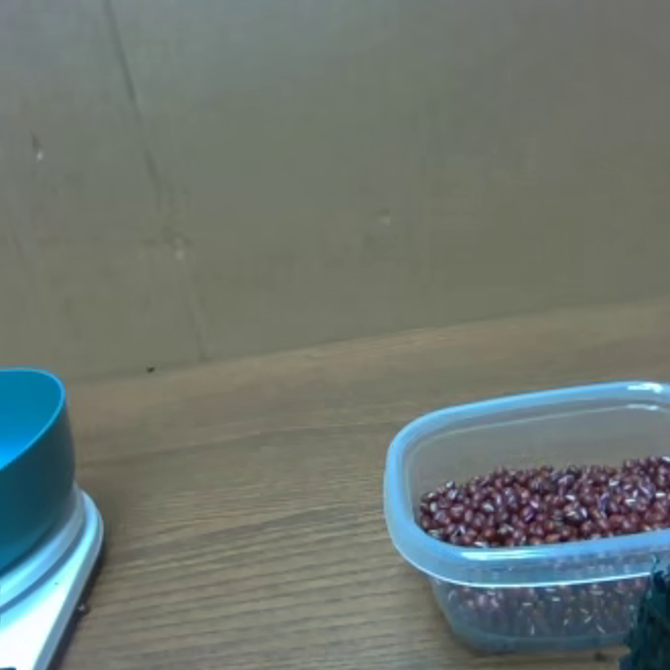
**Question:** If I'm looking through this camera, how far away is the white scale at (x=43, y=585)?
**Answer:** 35.6 centimeters

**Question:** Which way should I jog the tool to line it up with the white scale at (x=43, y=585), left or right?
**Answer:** Left

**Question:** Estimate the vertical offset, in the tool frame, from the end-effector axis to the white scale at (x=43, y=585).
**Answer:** Down by 18.7 centimeters

